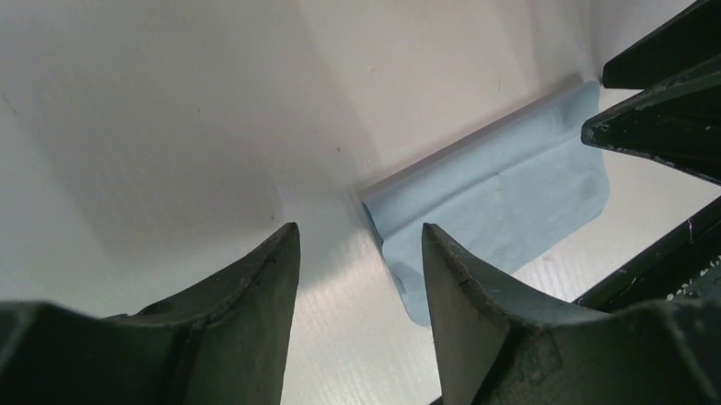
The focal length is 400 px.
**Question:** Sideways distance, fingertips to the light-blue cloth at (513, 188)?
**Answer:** 75 millimeters right, more or less.

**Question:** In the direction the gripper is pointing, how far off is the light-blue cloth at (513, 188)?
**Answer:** 43 millimeters forward.

